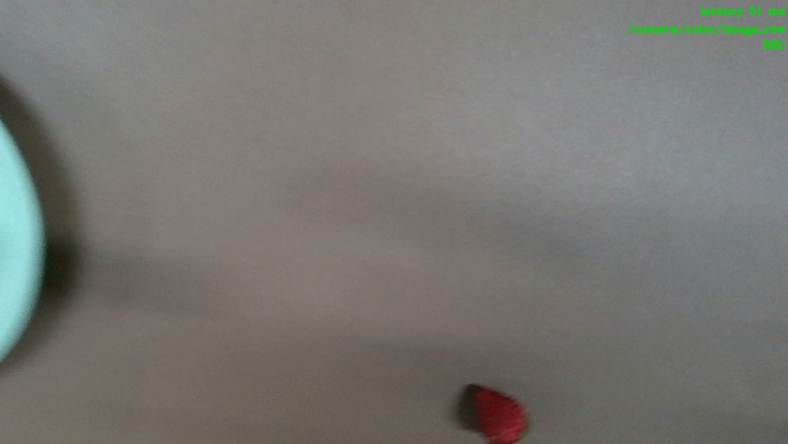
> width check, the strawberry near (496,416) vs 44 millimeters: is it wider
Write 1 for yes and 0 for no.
0
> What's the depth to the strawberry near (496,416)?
~334 millimeters
